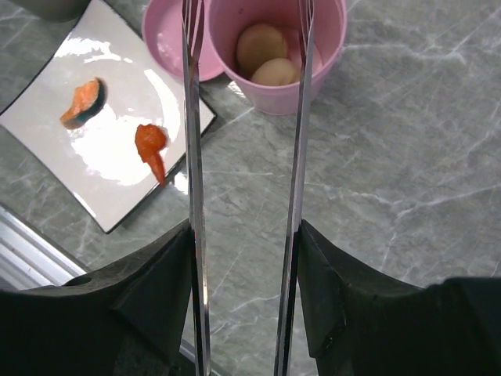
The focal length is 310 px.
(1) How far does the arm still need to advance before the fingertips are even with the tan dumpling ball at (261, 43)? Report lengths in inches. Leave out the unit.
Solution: 9
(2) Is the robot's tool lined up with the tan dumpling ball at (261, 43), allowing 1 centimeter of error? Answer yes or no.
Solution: no
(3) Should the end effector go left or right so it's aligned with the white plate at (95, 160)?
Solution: left
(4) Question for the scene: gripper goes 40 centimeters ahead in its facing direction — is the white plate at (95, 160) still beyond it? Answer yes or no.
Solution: no
